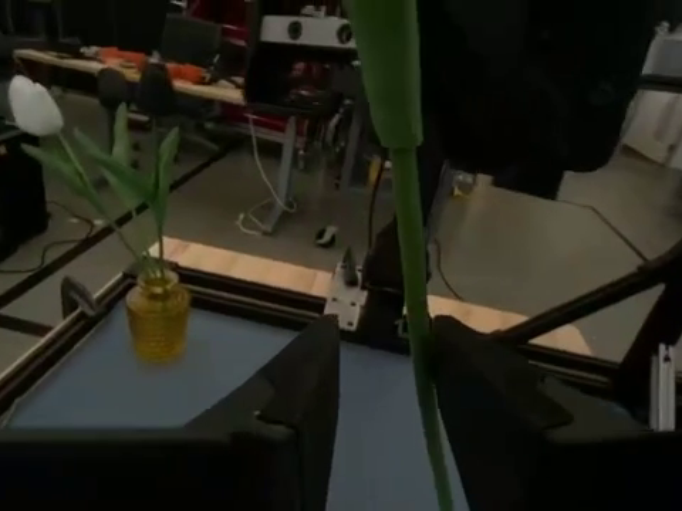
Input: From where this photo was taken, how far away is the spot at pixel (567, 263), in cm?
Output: 308.6 centimetres.
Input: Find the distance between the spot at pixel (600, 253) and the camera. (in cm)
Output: 335.5 centimetres.
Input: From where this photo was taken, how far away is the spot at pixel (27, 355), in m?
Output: 0.510 metres.
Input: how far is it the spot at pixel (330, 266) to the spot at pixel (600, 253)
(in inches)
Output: 83.4 inches.
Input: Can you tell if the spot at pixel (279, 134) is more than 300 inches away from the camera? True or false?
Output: False.
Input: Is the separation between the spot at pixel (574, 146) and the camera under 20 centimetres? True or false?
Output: True.
